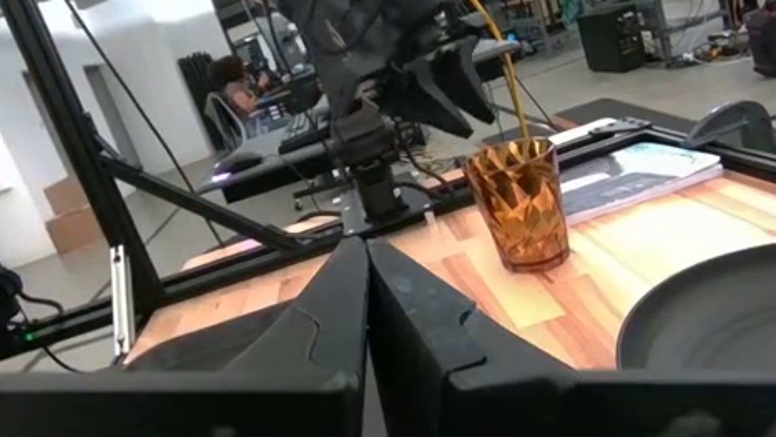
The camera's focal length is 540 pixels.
Prompt: If the end effector travels 20 centimeters straight along where it's pointed, does it stop short of the amber cup? Answer in JSON.
Response: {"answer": true}

Prompt: Work out how far the gripper fingertips are from the round black plate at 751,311. Give it in centimetres. Answer in JSON.
Response: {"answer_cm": 38.1}

Prompt: If the gripper were to line up with the amber cup, would it shift left or right? Answer in JSON.
Response: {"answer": "right"}

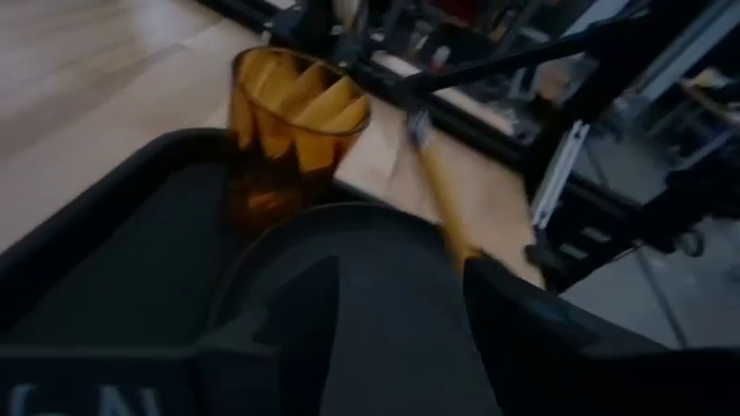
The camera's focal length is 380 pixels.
Prompt: If the end effector travels 7 centimeters straight along where it's pointed, does it stop short of the amber cup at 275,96? Answer in JSON.
Response: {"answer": true}

Prompt: If the gripper were to line up with the amber cup, would it shift left or right? Answer in JSON.
Response: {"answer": "left"}

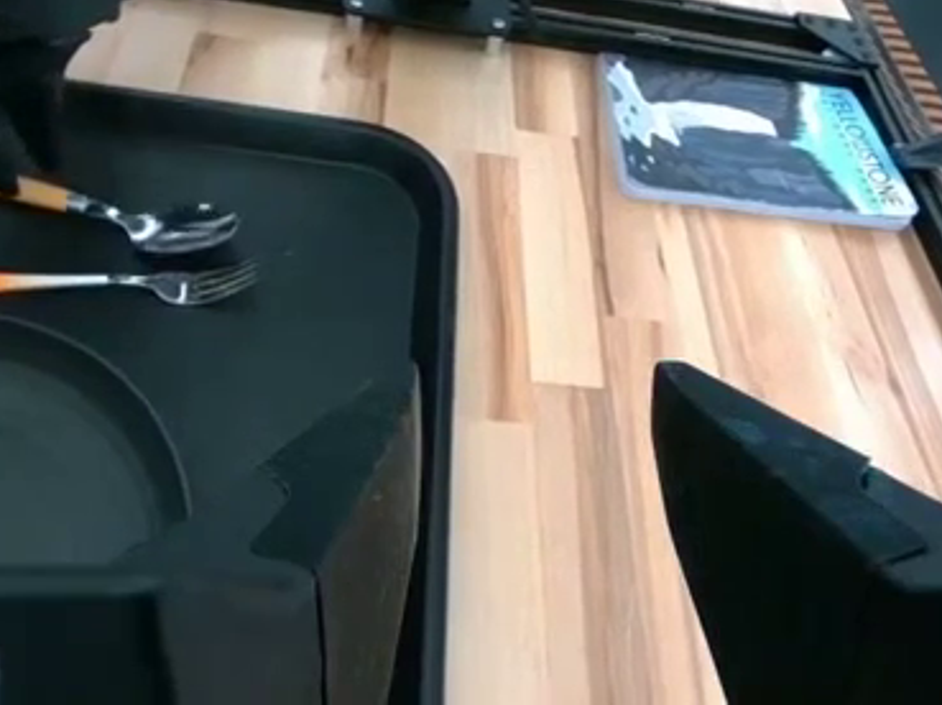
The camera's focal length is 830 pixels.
Prompt: If the end effector travels 10 centimeters straight along where it's pointed, does it stop short of the spoon at 182,231? Answer in JSON.
Response: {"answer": true}

Prompt: If the gripper were to line up with the spoon at 182,231, would it shift left or right? Answer in JSON.
Response: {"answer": "left"}

